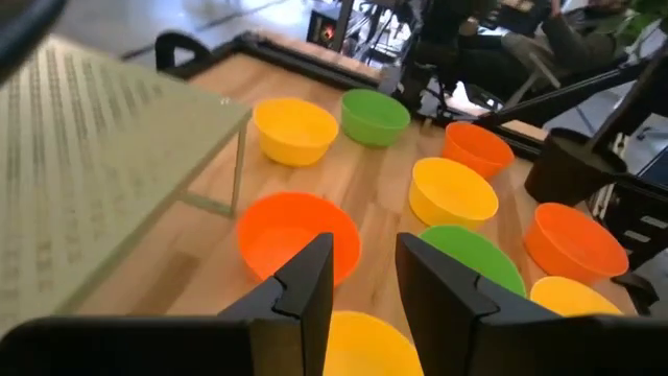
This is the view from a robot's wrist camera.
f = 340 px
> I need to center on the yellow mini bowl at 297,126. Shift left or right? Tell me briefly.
Left, that's it.
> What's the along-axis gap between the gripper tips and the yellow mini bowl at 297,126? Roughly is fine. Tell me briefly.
43cm forward.
